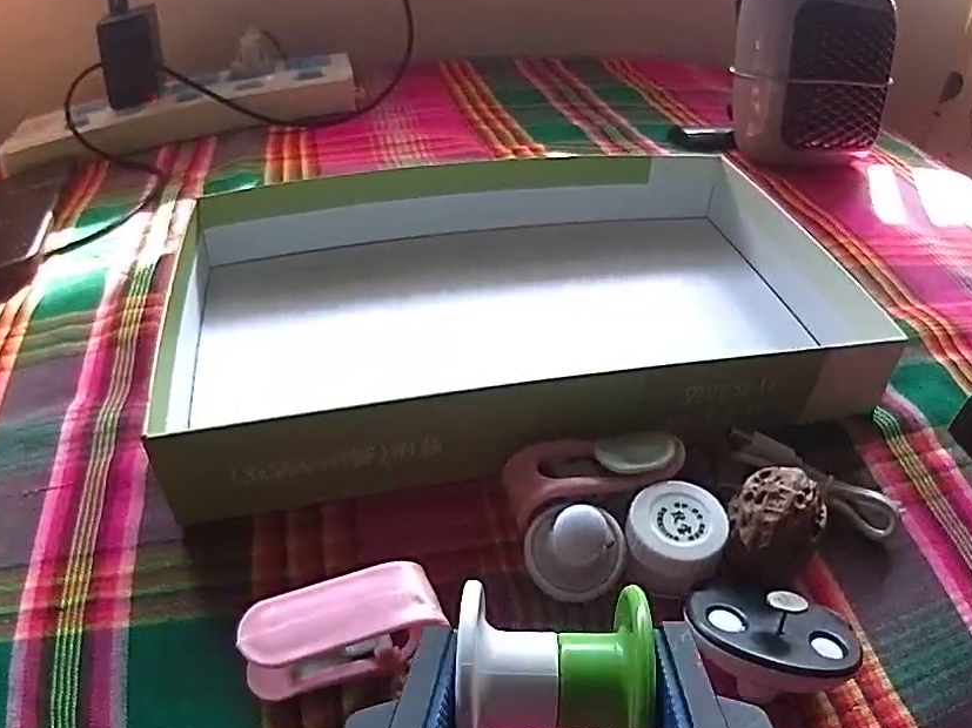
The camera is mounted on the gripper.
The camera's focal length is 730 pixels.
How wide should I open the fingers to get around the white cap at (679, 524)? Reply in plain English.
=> Roughly 2.6 cm.
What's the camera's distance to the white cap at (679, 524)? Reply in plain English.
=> Maybe 18.5 cm.
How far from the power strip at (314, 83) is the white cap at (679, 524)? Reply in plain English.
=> Estimated: 39.0 cm.
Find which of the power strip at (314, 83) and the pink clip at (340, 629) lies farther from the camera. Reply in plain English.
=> Farther: the power strip
